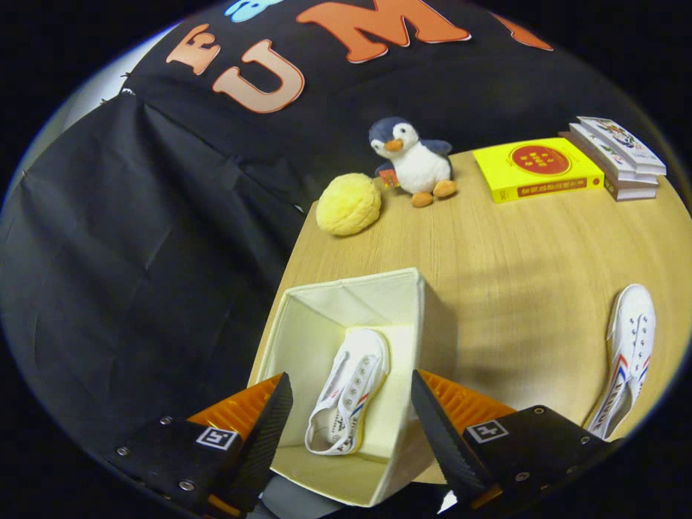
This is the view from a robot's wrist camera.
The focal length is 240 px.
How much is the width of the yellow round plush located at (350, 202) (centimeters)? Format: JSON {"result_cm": 13.5}
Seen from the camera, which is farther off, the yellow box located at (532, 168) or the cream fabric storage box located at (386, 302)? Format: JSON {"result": "yellow box"}
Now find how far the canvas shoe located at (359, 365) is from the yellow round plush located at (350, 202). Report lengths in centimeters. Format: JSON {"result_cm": 35.7}
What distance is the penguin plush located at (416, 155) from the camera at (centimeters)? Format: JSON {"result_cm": 40.9}
